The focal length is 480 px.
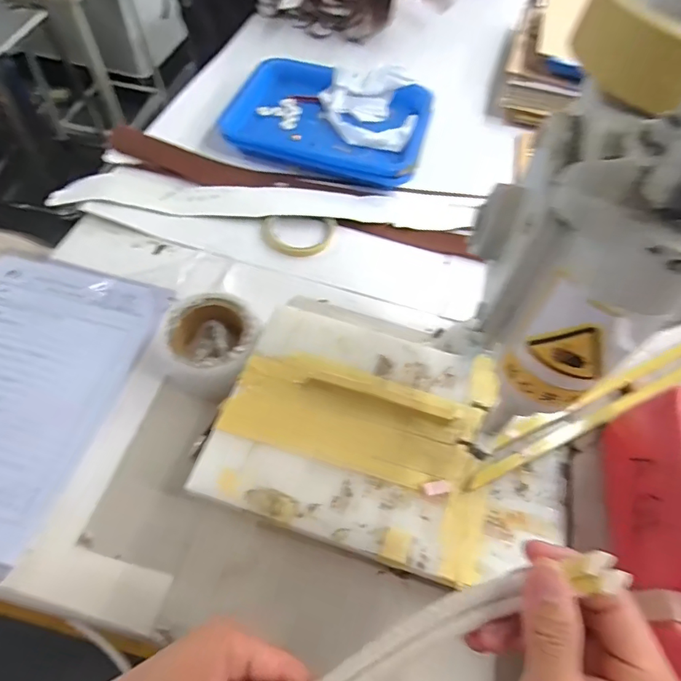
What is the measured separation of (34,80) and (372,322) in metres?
1.525

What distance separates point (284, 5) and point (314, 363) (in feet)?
2.366

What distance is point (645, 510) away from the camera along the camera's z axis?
0.342 meters

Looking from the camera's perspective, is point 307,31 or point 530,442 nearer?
point 530,442

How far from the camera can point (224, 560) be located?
1.309 feet

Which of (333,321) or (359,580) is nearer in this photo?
(359,580)

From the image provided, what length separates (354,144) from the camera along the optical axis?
679 millimetres

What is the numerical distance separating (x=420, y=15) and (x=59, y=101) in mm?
1296

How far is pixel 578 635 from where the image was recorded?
0.708 feet

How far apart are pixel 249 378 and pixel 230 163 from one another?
0.381 meters

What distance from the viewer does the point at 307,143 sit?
26.71 inches

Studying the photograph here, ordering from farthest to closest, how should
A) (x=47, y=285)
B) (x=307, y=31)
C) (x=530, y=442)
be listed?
1. (x=307, y=31)
2. (x=47, y=285)
3. (x=530, y=442)

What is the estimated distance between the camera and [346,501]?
0.382m

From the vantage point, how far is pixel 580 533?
1.237 ft

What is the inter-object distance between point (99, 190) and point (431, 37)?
2.123ft

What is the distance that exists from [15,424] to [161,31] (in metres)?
1.637

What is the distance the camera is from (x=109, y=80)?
1.419 m

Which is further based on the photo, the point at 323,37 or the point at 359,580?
the point at 323,37

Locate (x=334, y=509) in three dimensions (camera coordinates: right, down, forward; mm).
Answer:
(-5, 134, 377)

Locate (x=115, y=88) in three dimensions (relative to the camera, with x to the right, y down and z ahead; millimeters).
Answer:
(-679, -758, 1435)

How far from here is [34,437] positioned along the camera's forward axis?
44.9 cm

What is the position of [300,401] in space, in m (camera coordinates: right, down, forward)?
(-0.036, 0.055, 0.430)

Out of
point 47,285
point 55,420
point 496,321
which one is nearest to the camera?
point 496,321
